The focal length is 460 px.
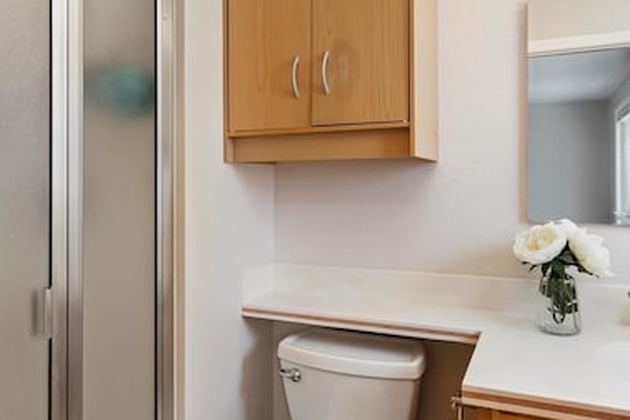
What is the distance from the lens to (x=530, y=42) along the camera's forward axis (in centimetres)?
132

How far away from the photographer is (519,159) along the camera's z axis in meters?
1.38

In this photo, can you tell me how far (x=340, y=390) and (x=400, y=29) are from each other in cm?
105

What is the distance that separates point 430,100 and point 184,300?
93cm

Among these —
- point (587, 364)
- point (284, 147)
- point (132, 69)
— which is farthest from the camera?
point (284, 147)

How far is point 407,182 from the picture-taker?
5.09 ft

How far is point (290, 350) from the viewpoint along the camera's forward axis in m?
1.46

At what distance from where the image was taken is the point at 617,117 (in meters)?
1.26

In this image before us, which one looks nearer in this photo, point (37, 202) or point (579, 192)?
point (37, 202)

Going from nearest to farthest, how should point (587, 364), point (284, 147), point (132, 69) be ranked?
1. point (587, 364)
2. point (132, 69)
3. point (284, 147)

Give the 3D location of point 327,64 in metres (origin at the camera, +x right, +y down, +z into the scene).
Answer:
(0.04, -0.43, 1.34)

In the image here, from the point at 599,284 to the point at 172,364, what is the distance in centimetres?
123

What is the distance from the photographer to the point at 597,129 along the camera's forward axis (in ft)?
4.21

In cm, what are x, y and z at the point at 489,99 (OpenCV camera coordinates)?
(55, -35, 141)

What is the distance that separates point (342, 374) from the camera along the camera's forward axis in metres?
1.37

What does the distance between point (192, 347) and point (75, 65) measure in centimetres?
80

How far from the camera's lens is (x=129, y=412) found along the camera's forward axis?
128 centimetres

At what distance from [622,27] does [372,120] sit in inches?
29.5

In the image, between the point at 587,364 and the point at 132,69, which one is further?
the point at 132,69

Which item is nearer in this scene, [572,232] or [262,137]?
[572,232]

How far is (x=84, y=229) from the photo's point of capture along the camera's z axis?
1134 millimetres

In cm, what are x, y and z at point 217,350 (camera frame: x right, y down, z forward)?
(-29, 43, 148)

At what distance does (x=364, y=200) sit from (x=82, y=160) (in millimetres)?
884
